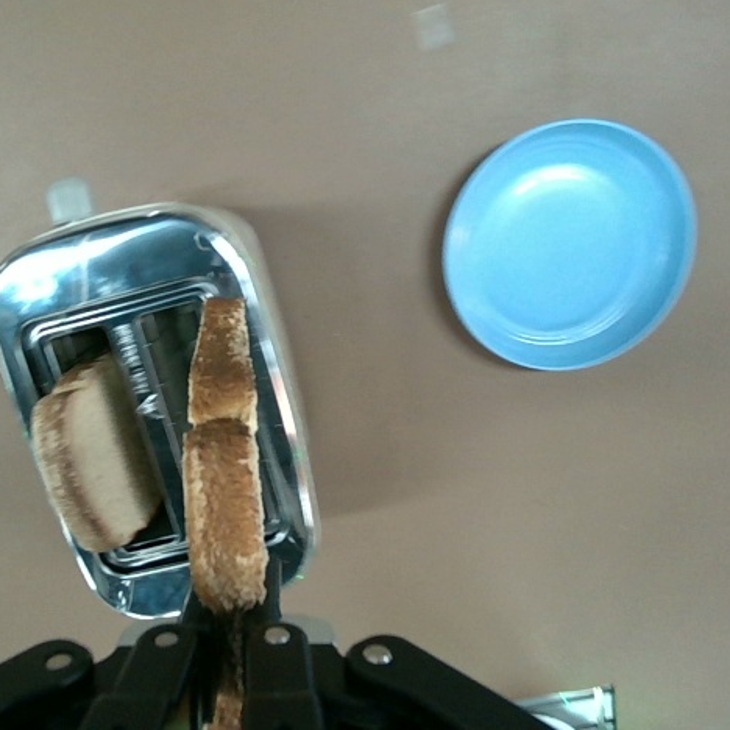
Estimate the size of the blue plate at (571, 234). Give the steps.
Actual size ≈ 20.0 cm
Edge pixels: (445, 244), (694, 244)
Size in pixels = 694 - 445 = 249 px
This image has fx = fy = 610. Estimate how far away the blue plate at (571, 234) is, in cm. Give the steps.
Depth = focal length * actual size / size in pixels = 610 * 20.0 / 249 = 49.0 cm
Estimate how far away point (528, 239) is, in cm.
48.9
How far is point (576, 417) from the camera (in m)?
0.537
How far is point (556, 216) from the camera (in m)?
0.485
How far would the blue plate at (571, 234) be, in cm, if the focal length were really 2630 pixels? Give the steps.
Depth = focal length * actual size / size in pixels = 2630 * 20.0 / 249 = 211.2 cm
